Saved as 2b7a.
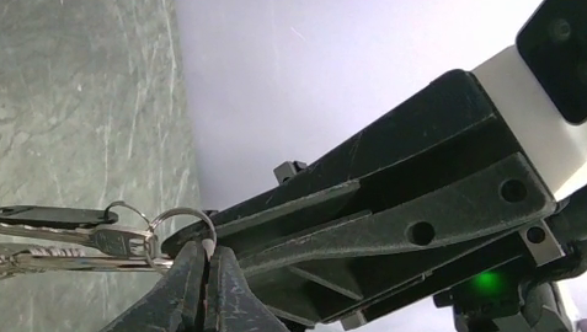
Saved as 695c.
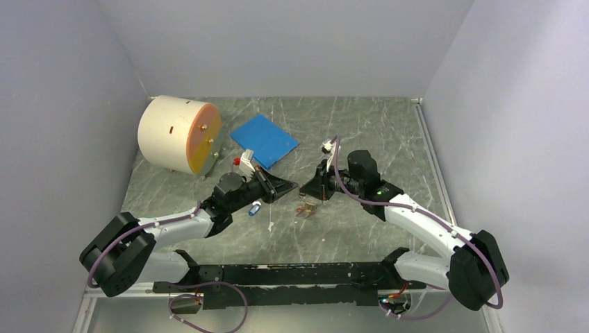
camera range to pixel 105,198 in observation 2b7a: 44 centimeters
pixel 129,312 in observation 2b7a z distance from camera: 9 centimeters
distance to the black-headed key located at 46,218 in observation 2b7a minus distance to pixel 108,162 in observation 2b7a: -29 centimeters
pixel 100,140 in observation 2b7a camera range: 43 centimeters
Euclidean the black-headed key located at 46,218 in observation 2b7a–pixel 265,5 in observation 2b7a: 56 centimeters
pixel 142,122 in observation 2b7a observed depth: 52 centimeters
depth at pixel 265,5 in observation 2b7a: 68 centimeters
